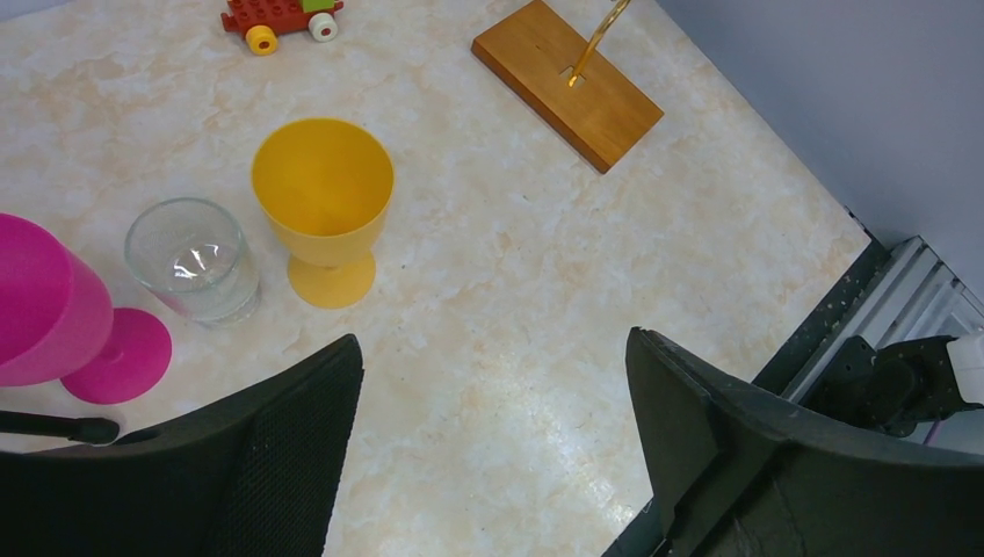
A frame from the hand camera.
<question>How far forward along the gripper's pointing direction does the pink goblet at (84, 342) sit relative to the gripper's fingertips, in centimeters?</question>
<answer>6.7 cm</answer>
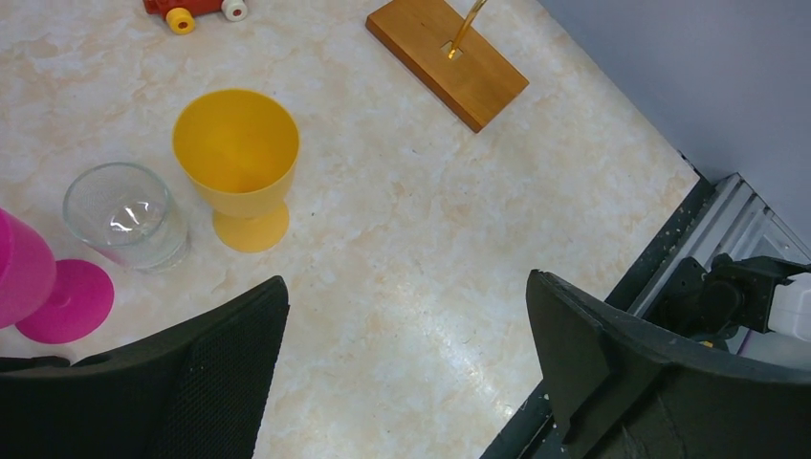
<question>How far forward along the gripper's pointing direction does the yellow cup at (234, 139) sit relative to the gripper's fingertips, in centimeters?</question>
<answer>19.6 cm</answer>
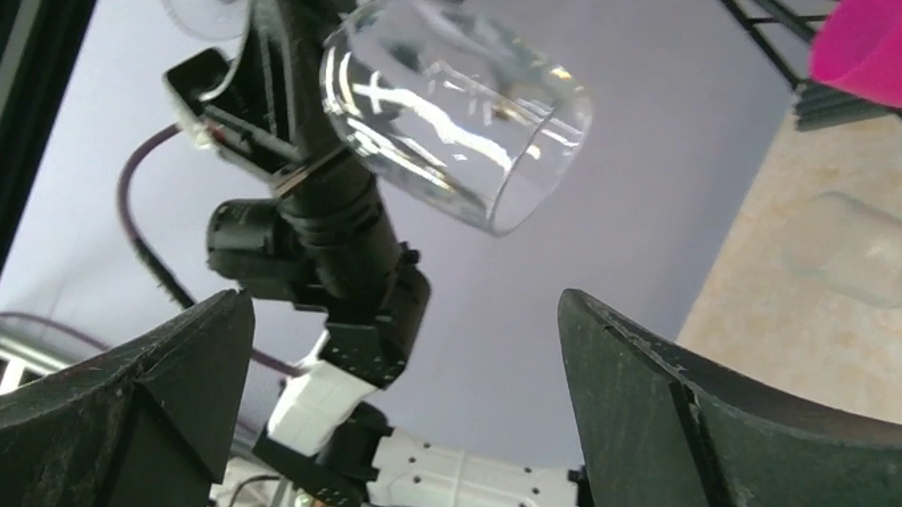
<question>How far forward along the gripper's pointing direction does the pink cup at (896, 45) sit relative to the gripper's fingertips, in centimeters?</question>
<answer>23.4 cm</answer>
